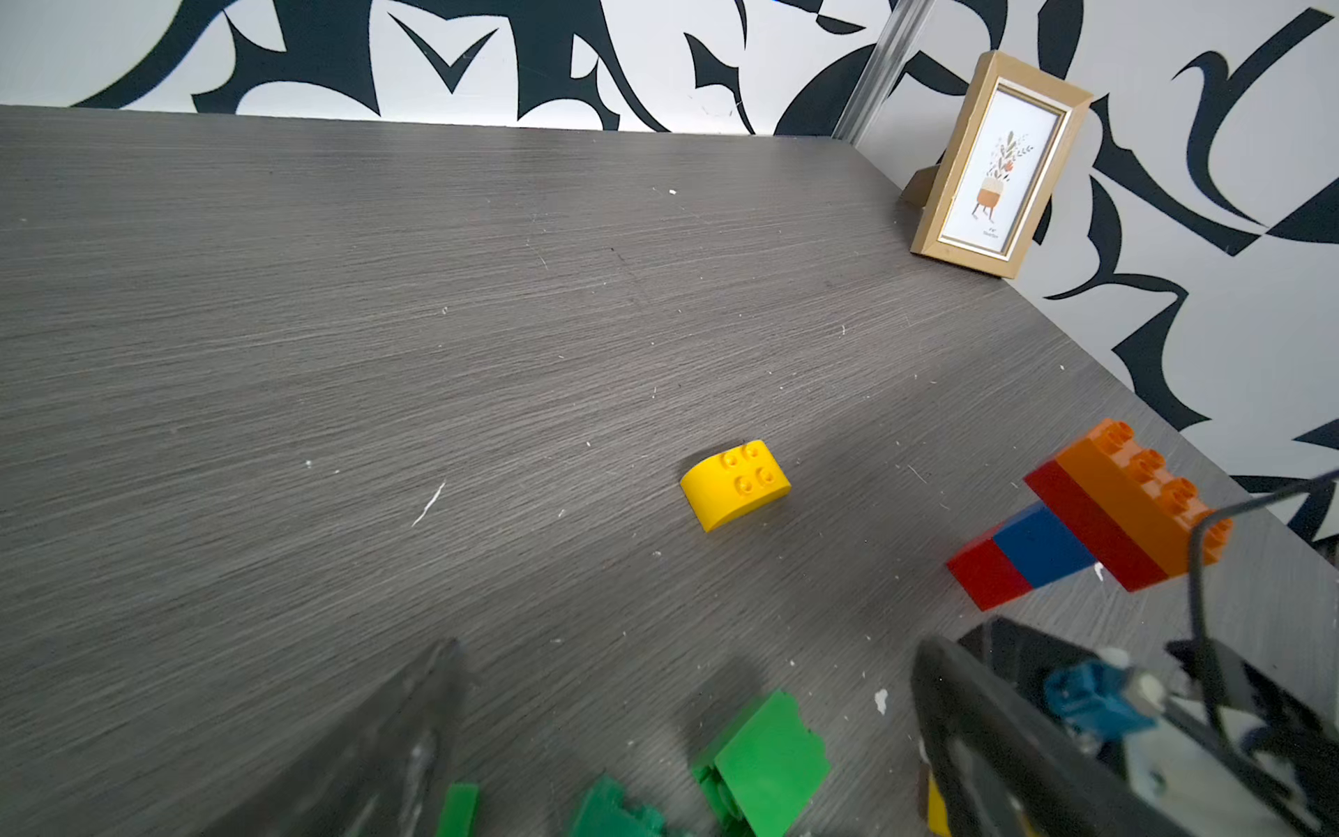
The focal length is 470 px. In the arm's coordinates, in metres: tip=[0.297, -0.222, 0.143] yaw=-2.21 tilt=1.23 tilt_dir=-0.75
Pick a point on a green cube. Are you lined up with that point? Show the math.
Green cube: pixel (760, 771)
Spot straight below the gripper: (584, 761)
Gap right in the image: about 0.062 m
Gap up in the image: about -0.004 m
Image right, in the arm's axes = (cos(yaw), sin(yaw)) = (cos(-2.21), sin(-2.21)) = (-0.597, -0.803)
Image up, in the arm's axes = (-sin(yaw), cos(yaw)) = (0.803, -0.597)
Move = gap right * image right + gap up * image up = 0.062 * (-0.597, -0.803) + (-0.004) * (0.803, -0.597) = (-0.040, -0.047) m
New position = tip + move = (0.297, -0.222) + (-0.040, -0.047) = (0.257, -0.269) m
Distance to move = sqrt((-0.040)^2 + (-0.047)^2) = 0.062 m
Lined up (within 0.02 m)? 0.062 >= 0.02, so no
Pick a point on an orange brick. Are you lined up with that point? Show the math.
Orange brick: pixel (1151, 501)
Spot straight below the gripper: (584, 761)
Gap right in the image: about 0.224 m
Gap up in the image: about 0.083 m
Image right, in the arm's axes = (cos(yaw), sin(yaw)) = (cos(-2.21), sin(-2.21)) = (-0.597, -0.803)
Image up, in the arm's axes = (-sin(yaw), cos(yaw)) = (0.803, -0.597)
Move = gap right * image right + gap up * image up = 0.224 * (-0.597, -0.803) + 0.083 * (0.803, -0.597) = (-0.067, -0.229) m
New position = tip + move = (0.297, -0.222) + (-0.067, -0.229) = (0.230, -0.451) m
Distance to move = sqrt((-0.067)^2 + (-0.229)^2) = 0.239 m
Lined up (within 0.02 m)? 0.239 >= 0.02, so no
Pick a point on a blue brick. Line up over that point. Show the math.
Blue brick: pixel (1043, 550)
Spot straight below the gripper: (584, 761)
Gap right in the image: about 0.224 m
Gap up in the image: about 0.086 m
Image right, in the arm's axes = (cos(yaw), sin(yaw)) = (cos(-2.21), sin(-2.21)) = (-0.597, -0.803)
Image up, in the arm's axes = (-sin(yaw), cos(yaw)) = (0.803, -0.597)
Move = gap right * image right + gap up * image up = 0.224 * (-0.597, -0.803) + 0.086 * (0.803, -0.597) = (-0.065, -0.231) m
New position = tip + move = (0.297, -0.222) + (-0.065, -0.231) = (0.232, -0.453) m
Distance to move = sqrt((-0.065)^2 + (-0.231)^2) = 0.240 m
Lined up to begin with (within 0.02 m)? 0.240 >= 0.02, so no
